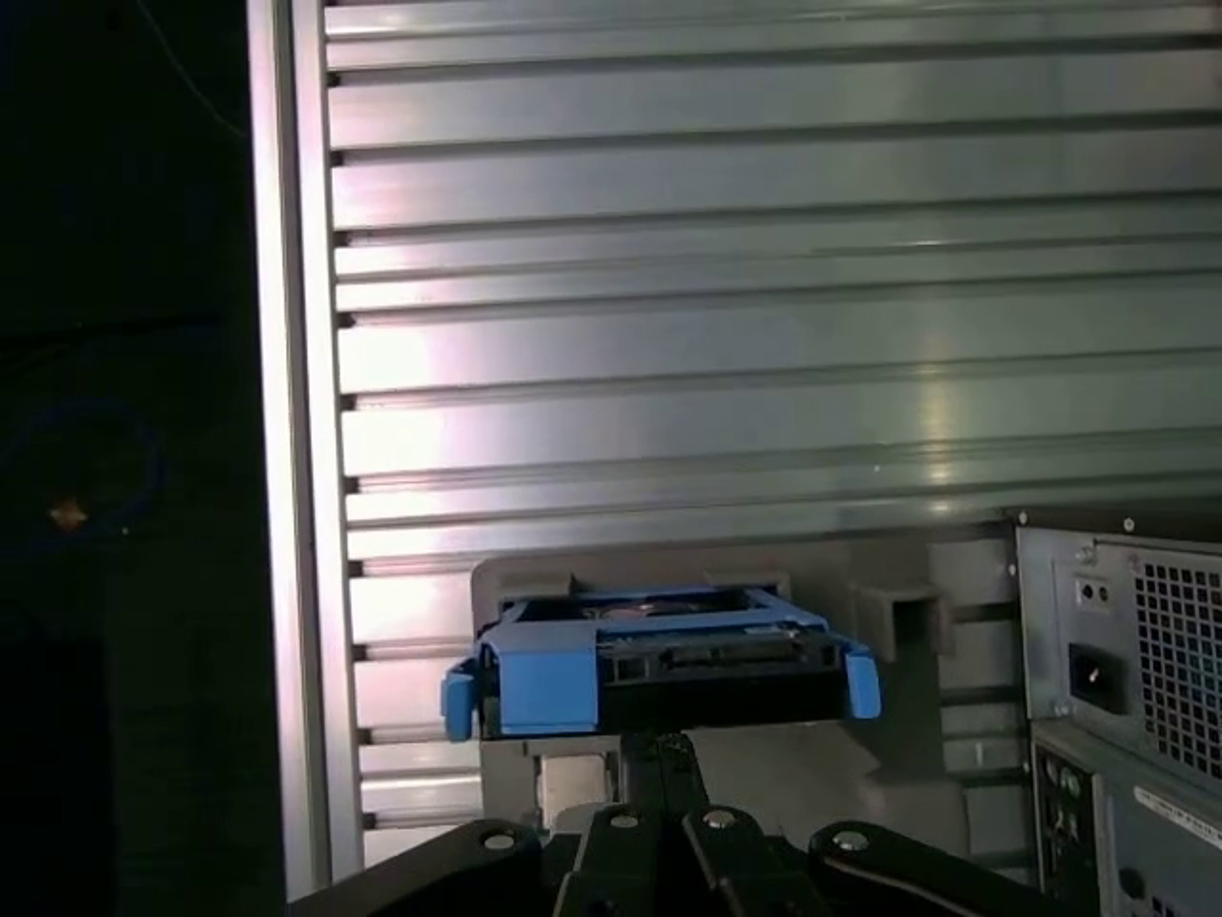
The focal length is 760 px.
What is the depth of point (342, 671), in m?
0.356
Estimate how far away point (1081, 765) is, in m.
0.312
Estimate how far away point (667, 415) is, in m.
0.363
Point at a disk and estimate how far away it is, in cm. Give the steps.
Position in the image: (659, 671)
Opposite edges: (445, 675), (866, 647)
Span in pixels = sqrt((866 - 445)^2 + (675 - 647)^2) = 422 px
Physical span ≈ 11.5 cm
Distance from the camera = focal length * physical span / span in pixels = 760 * 11.5 / 422 = 20.7 cm
